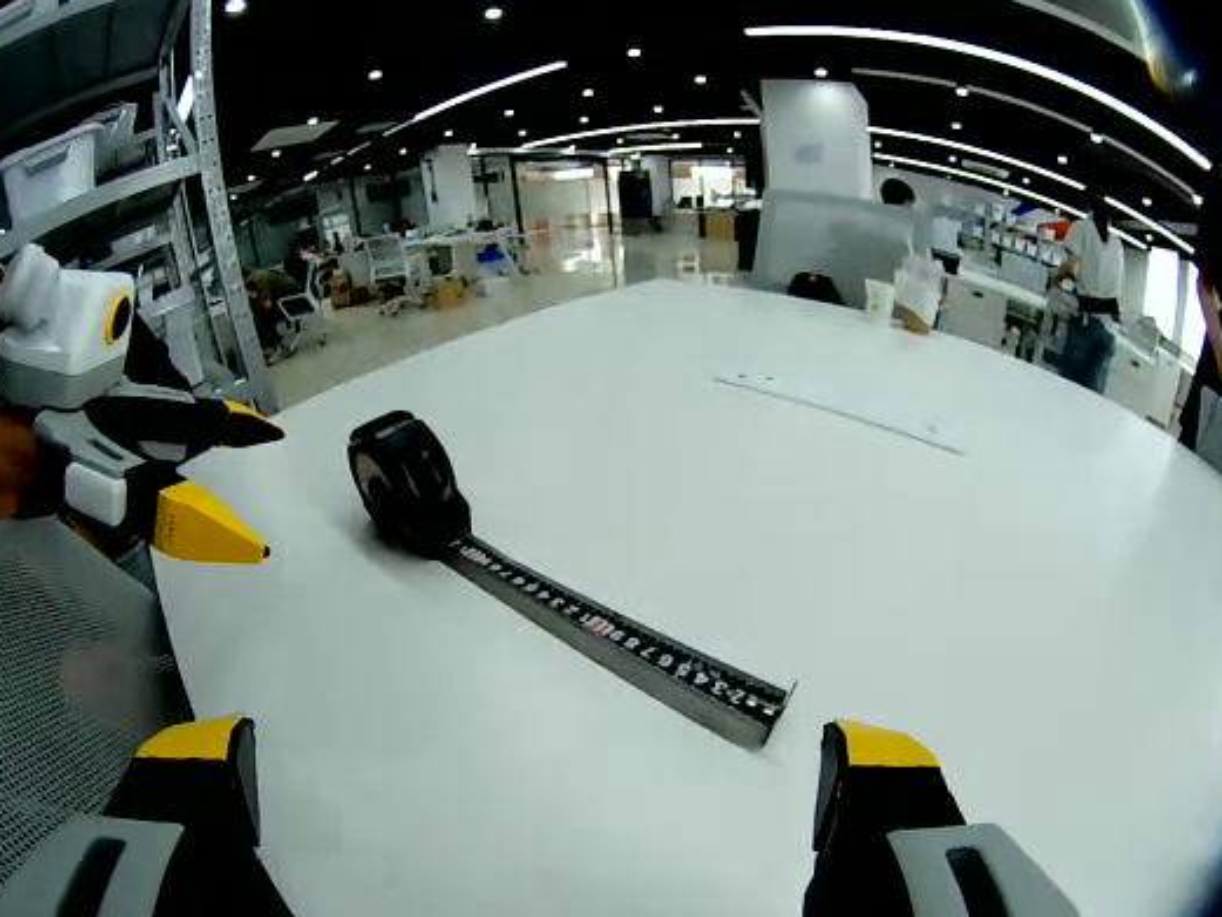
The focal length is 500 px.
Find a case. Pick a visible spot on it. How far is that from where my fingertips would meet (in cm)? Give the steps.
Where the fingertips would meet: at (554, 707), depth ≈ 12.5 cm
Case: at (409, 479), depth ≈ 29.7 cm
Forward = object depth - fingertip depth = 29.7 - 12.5 = 17.2 cm
Right of the fingertips ≈ -8.4 cm
Down from the fingertips ≈ -6.3 cm
Distance = √(forward² + right² + down²) = √(17.2² + (-8.4)² + (-6.3)²) = 20.2 cm
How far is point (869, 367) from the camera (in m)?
0.523
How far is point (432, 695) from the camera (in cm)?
22.6
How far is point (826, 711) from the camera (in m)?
0.186
